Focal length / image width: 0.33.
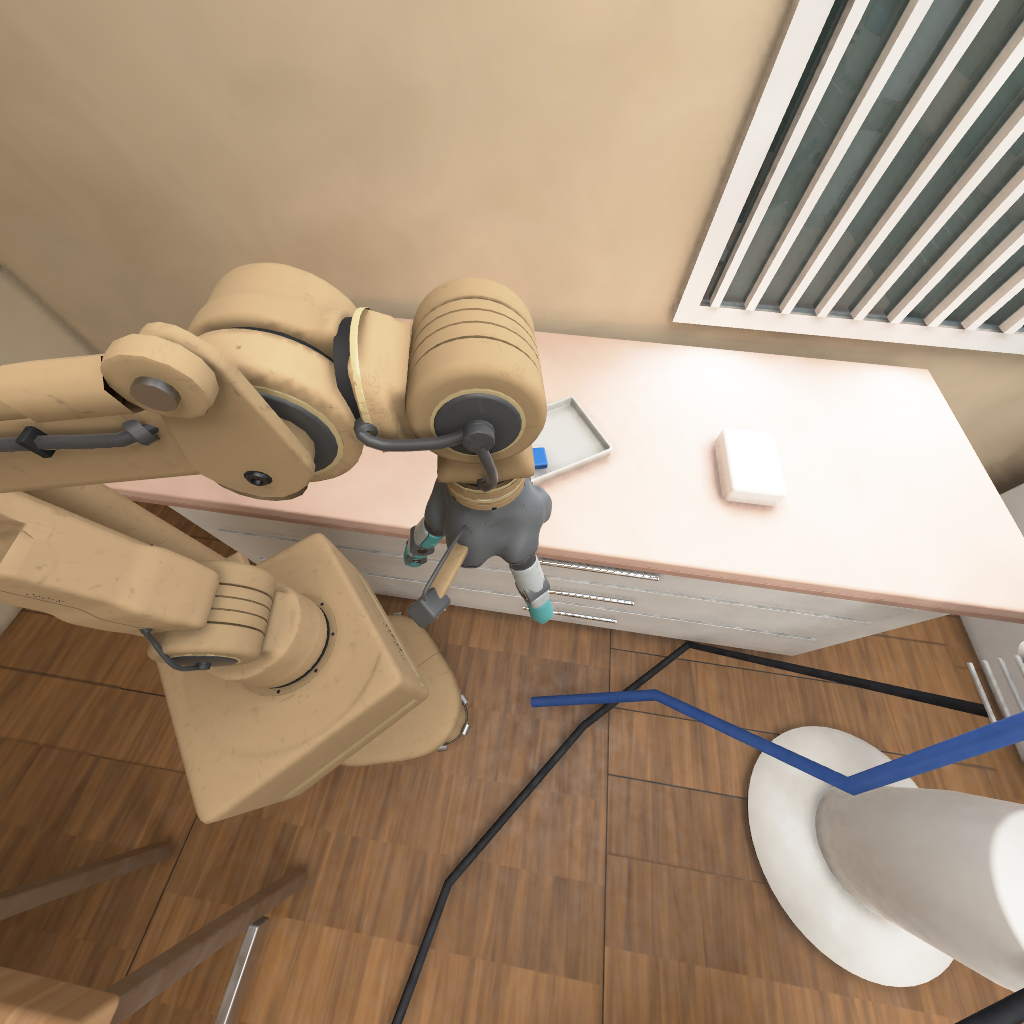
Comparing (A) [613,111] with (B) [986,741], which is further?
(A) [613,111]

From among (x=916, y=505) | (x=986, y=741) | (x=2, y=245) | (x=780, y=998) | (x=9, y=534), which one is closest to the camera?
(x=9, y=534)

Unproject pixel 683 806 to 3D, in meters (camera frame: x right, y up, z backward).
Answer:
(0.599, -1.029, -1.339)

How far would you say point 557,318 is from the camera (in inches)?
52.47

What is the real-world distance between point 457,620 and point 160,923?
4.158 feet

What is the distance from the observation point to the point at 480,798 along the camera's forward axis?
1348 millimetres

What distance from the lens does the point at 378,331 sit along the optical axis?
18.8 cm

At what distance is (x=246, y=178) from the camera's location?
1.105m

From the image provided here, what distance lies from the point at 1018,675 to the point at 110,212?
11.787 feet

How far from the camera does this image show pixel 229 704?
626 millimetres

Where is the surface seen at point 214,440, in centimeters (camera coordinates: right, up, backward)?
(-11.7, 2.8, -15.0)

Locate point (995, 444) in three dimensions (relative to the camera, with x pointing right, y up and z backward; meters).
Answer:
(1.914, 0.267, -1.517)

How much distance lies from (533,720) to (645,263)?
160.6cm

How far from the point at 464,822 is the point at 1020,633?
2.184m

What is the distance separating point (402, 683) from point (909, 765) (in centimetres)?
102.9

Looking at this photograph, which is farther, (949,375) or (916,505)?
(949,375)

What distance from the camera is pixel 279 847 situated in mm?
1281

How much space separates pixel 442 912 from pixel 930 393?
2.199m

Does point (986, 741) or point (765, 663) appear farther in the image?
point (765, 663)

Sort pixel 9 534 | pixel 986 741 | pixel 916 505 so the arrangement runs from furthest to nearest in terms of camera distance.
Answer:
pixel 916 505, pixel 986 741, pixel 9 534

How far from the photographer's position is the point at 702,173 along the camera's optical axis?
949mm

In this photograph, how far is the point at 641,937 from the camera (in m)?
1.179

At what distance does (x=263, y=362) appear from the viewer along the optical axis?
0.155 metres
